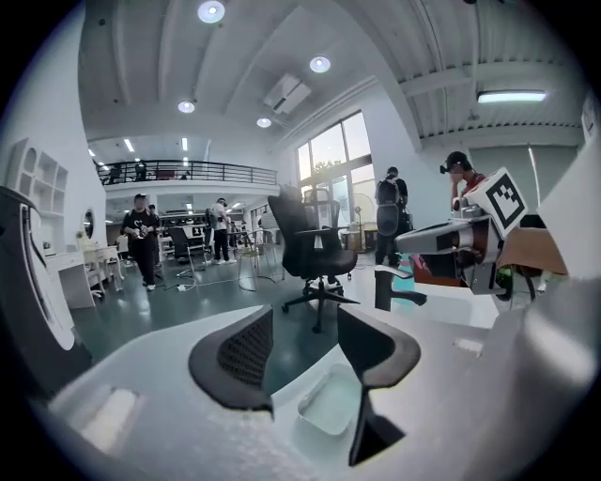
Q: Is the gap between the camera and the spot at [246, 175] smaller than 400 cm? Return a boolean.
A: false
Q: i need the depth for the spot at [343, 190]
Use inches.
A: The depth is 178 in.
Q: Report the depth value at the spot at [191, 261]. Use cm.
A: Depth: 216 cm.
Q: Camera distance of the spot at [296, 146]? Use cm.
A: The depth is 579 cm.
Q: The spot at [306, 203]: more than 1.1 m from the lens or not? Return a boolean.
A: true
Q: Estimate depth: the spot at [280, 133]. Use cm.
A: I'd say 575 cm.
